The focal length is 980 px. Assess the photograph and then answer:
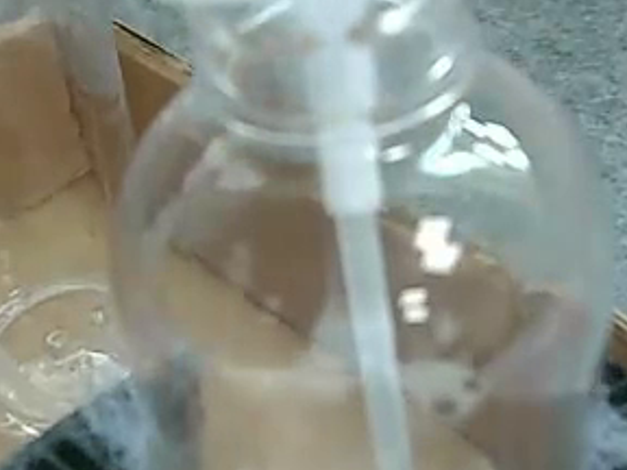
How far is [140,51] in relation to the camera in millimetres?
179

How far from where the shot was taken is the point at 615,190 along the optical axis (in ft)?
0.689

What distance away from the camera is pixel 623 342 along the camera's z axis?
0.136m

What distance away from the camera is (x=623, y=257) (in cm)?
19.6
